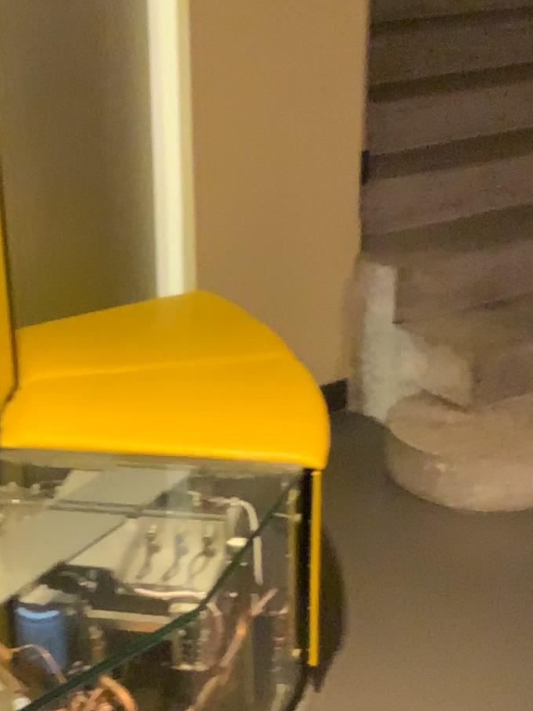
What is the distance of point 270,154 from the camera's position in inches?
128

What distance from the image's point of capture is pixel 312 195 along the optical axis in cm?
333

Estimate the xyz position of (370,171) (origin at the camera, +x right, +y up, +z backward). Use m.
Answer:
(0.31, 0.55, -3.83)

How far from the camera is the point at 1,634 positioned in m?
1.78

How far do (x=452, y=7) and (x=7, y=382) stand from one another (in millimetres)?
3066

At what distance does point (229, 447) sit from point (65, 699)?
0.57 m

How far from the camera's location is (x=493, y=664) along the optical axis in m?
2.46

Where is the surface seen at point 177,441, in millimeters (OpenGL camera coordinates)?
(-160, -153, -2229)

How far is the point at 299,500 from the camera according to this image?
2.28 m

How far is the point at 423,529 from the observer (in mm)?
2962

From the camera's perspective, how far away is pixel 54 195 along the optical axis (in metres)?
3.06

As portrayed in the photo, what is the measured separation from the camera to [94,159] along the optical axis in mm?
3123

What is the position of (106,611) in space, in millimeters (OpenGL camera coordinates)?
(-242, -389, -1883)

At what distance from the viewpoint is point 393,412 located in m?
3.21
